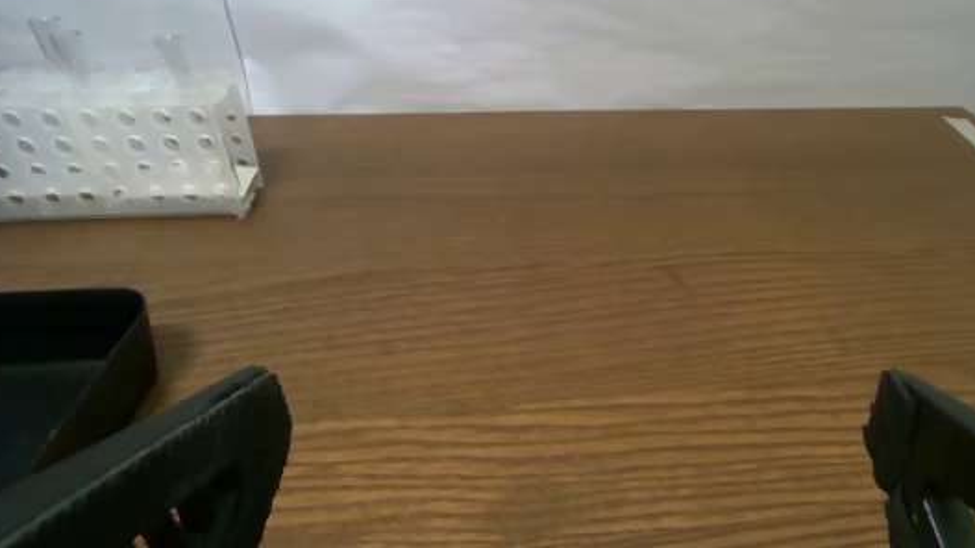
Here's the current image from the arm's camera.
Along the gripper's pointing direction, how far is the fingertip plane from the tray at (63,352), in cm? The gripper's remaining advance to be level with the tray at (63,352) is 16.6 centimetres.
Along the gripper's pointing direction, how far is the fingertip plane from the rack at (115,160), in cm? The gripper's remaining advance to be level with the rack at (115,160) is 29.5 centimetres.
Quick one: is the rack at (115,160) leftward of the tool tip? yes
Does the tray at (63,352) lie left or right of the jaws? In this image, the tray at (63,352) sits on the gripper's left.
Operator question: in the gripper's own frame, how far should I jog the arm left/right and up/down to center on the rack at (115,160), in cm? To line the gripper up with the rack at (115,160) in its own frame, it should move 31.5 centimetres left and 8.2 centimetres down.
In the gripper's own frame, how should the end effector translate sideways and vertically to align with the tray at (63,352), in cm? The sideways and vertical offset from the gripper's axis to the tray at (63,352) is 27.2 centimetres left and 13.6 centimetres down.
